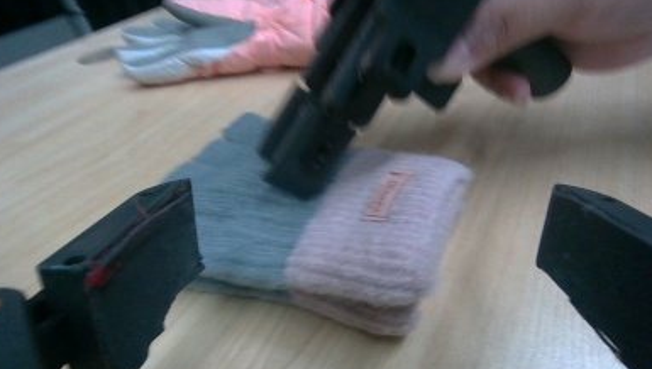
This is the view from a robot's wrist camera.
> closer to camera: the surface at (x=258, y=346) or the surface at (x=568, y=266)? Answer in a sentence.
It's the surface at (x=568, y=266).
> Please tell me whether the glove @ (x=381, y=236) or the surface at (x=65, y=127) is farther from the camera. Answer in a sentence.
The surface at (x=65, y=127) is the farther one.
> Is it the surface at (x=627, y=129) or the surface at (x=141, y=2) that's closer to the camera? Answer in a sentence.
I'd say the surface at (x=627, y=129).
